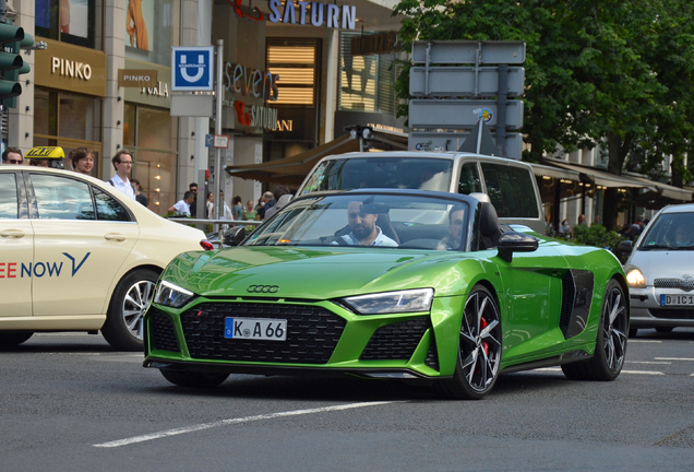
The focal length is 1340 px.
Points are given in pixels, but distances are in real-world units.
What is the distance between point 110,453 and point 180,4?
104 feet

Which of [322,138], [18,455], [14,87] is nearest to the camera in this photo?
[18,455]

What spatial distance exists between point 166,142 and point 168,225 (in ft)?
79.5

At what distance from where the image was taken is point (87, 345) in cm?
1188

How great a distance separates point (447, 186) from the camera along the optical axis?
13.4 m

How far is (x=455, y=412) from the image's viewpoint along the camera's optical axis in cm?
707

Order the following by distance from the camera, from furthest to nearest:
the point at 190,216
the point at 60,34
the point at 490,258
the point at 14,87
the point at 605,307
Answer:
1. the point at 60,34
2. the point at 190,216
3. the point at 14,87
4. the point at 605,307
5. the point at 490,258

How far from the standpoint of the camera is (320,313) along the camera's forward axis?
709 cm

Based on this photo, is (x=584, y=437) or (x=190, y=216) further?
(x=190, y=216)

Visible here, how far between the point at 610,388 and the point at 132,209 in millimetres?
4433

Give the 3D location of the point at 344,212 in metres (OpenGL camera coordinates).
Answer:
(-0.02, 0.15, -8.40)

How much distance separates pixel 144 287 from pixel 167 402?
13.3 feet

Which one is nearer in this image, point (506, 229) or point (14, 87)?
point (506, 229)

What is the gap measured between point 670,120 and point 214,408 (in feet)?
110

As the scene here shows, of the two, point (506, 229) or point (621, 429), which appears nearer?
point (621, 429)

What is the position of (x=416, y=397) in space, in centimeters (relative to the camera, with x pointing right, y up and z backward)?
(40, -93, -773)

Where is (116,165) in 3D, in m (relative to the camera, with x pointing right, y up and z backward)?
(-2.37, 0.72, -13.77)

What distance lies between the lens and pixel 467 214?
8.32 m

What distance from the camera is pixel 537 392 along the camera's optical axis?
8469mm

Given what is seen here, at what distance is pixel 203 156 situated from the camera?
36562 mm

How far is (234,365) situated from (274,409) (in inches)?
14.5

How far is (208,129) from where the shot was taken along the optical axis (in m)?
37.9

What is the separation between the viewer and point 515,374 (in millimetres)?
10008
